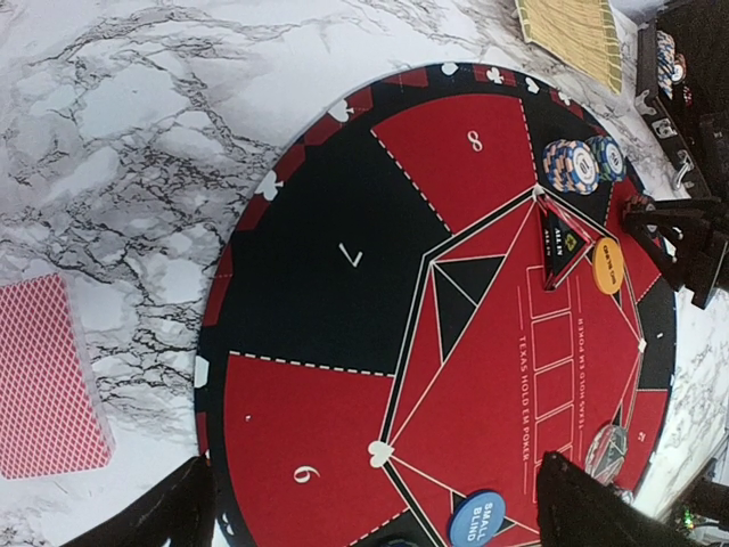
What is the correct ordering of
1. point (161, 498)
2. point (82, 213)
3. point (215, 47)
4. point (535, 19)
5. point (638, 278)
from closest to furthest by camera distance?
point (161, 498) → point (82, 213) → point (215, 47) → point (535, 19) → point (638, 278)

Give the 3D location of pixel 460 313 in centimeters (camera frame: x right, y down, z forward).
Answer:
(5.3, 1.9, 22.4)

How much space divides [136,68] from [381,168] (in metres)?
0.147

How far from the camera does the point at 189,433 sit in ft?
0.534

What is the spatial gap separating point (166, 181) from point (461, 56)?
0.212 m

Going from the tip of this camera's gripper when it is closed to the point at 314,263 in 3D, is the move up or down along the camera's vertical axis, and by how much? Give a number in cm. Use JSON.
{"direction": "up", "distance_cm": 6.2}

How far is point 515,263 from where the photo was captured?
0.797 feet

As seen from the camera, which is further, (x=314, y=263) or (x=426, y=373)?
(x=426, y=373)

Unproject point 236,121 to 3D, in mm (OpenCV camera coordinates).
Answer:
(-69, -82, 178)

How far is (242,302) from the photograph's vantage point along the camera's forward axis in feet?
0.574

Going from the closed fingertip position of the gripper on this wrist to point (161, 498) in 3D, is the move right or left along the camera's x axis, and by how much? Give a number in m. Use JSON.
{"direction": "left", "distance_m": 0.047}

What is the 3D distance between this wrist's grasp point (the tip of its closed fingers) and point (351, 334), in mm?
107

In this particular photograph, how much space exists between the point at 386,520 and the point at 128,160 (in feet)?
0.796

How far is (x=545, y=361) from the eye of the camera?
0.253 m

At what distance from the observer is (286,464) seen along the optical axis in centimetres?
18.0

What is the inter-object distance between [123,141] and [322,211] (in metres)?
0.110

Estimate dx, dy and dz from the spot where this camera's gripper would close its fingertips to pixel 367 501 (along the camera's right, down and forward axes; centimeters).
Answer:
(-0.3, 7.3, 10.3)

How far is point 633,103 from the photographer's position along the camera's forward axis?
34.4cm

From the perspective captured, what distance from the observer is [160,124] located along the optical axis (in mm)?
162

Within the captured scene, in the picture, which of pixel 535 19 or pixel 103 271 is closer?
pixel 103 271

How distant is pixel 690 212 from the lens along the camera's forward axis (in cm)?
23.0

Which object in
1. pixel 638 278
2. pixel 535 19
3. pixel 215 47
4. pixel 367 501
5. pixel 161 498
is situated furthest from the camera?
pixel 638 278

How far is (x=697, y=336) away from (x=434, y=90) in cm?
48.5

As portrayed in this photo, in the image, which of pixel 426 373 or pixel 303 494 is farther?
pixel 426 373

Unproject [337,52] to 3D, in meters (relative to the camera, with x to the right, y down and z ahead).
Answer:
(-0.020, -0.135, 0.201)

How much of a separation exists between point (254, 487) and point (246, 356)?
0.230 ft

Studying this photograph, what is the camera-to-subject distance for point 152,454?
6.09 inches
